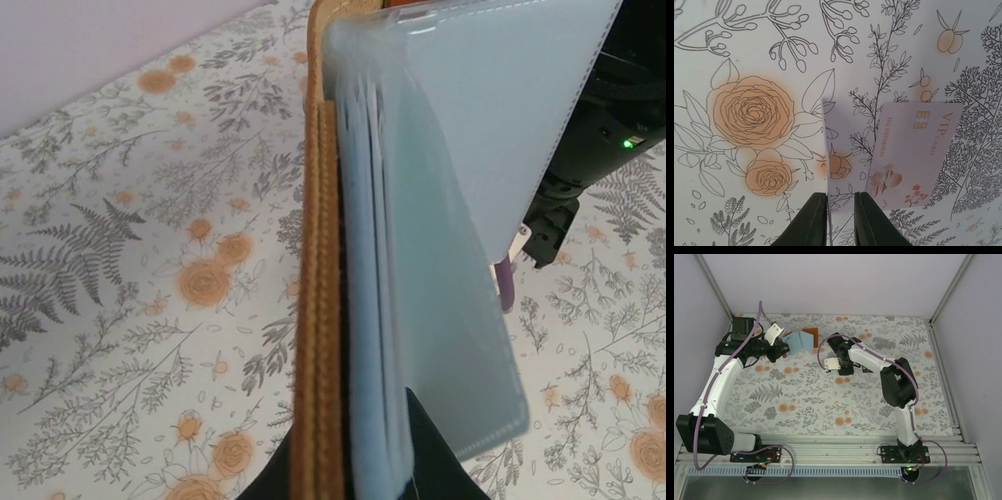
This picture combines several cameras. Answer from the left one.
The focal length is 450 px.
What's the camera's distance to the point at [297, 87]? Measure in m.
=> Around 0.537 metres.
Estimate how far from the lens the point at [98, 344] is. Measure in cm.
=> The camera is 36.3 centimetres from the point at [98, 344].
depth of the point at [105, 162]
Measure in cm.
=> 45.4 centimetres from the camera.
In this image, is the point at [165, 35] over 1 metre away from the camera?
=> No.
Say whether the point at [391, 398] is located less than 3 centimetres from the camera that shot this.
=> No.
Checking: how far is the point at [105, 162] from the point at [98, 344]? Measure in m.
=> I'd say 0.190 metres.
